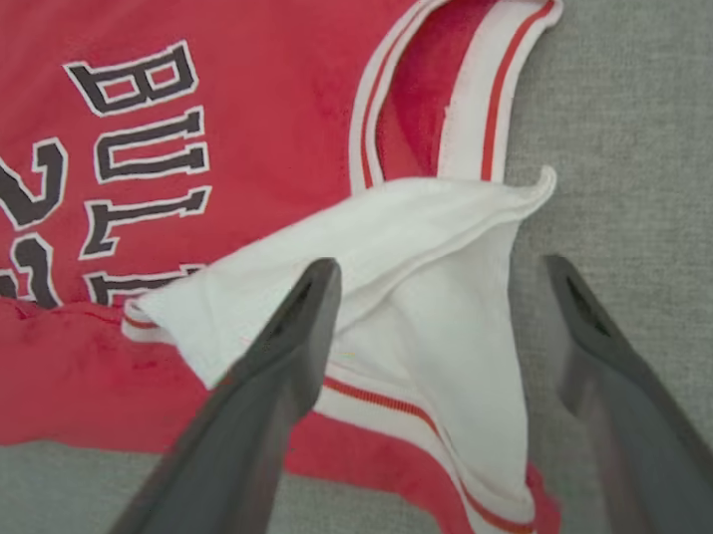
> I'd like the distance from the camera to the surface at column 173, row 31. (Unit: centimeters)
21.4
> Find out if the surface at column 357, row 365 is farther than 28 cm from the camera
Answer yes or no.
No.
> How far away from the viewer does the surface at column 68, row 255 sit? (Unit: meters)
0.221
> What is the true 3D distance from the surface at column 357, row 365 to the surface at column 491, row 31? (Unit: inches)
4.7
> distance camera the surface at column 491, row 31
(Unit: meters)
0.159
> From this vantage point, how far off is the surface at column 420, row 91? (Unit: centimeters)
16.9
